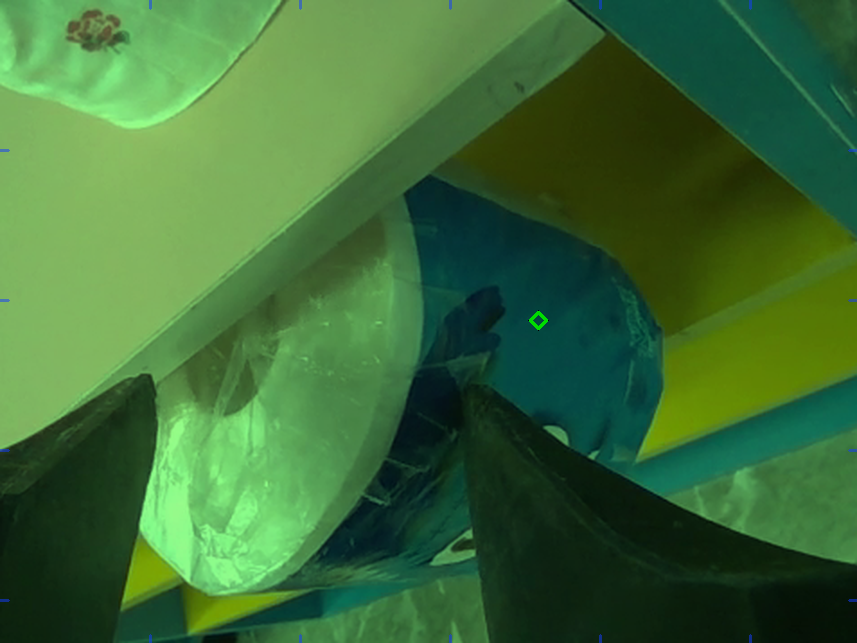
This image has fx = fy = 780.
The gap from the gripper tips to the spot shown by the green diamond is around 52 millimeters.
